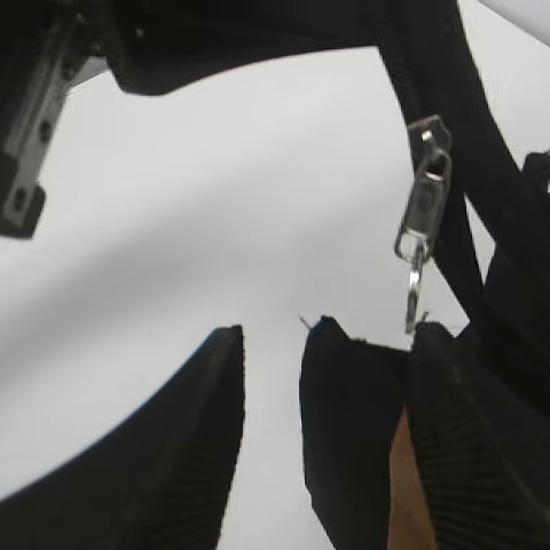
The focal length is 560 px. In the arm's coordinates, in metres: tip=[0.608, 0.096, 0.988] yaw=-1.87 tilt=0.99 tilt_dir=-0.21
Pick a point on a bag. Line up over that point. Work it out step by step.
Bag: at (348, 437)
Spot straight below the gripper: (351, 445)
Offset right in the picture ≈ -0.001 m
Offset up in the picture ≈ 0.003 m
Picture right, in the arm's axes = (cos(yaw), sin(yaw)) = (cos(-1.87), sin(-1.87)) = (-0.295, -0.956)
Picture up, in the arm's axes = (-sin(yaw), cos(yaw)) = (0.956, -0.295)
Move = offset right × picture right + offset up × picture up = -0.001 × (-0.295, -0.956) + 0.003 × (0.956, -0.295) = (0.003, 0.000) m
Goal = tip + move = (0.608, 0.096) + (0.003, 0.000) = (0.611, 0.096) m
Distance to move = √(0.003² + 0.000²) = 0.003 m
Lined up already (within 0.02 m)? 0.003 < 0.02, so yes
